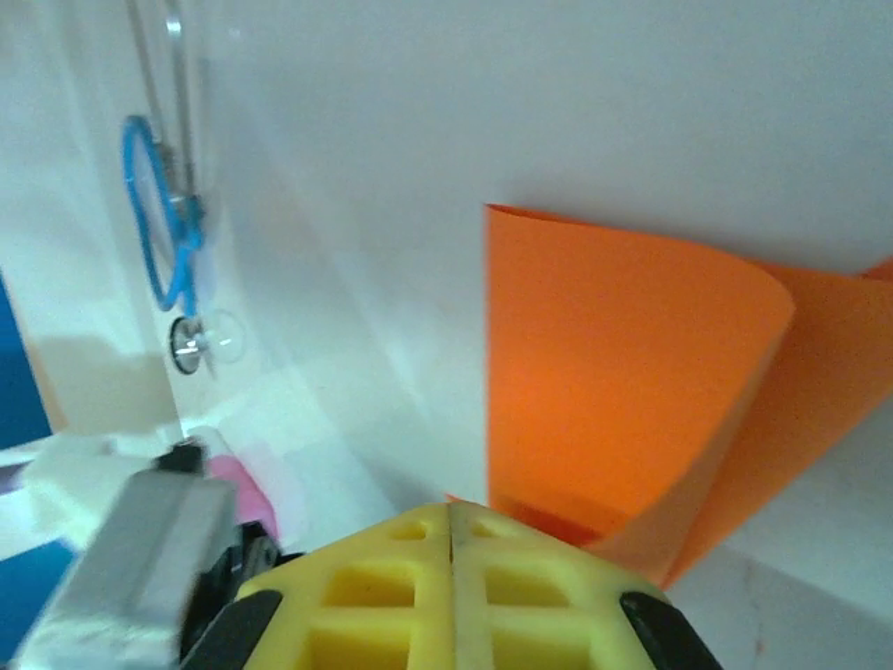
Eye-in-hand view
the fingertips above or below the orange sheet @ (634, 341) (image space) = Below
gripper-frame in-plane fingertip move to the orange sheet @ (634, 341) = Right by 36 mm / up by 22 mm
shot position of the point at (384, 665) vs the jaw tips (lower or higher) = Lower
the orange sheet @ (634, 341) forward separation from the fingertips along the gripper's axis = 29 mm
